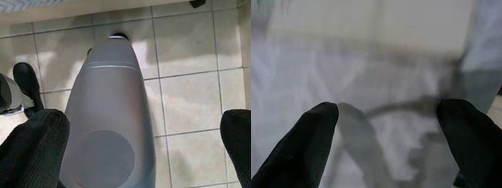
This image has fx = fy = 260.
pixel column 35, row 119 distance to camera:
88 mm.
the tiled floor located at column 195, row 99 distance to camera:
743 mm.
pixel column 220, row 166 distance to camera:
764 mm.
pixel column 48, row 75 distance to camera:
730 mm.
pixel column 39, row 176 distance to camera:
72 mm.
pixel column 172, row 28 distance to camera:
715 mm.
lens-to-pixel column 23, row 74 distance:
688 mm.
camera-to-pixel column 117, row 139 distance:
183 mm.
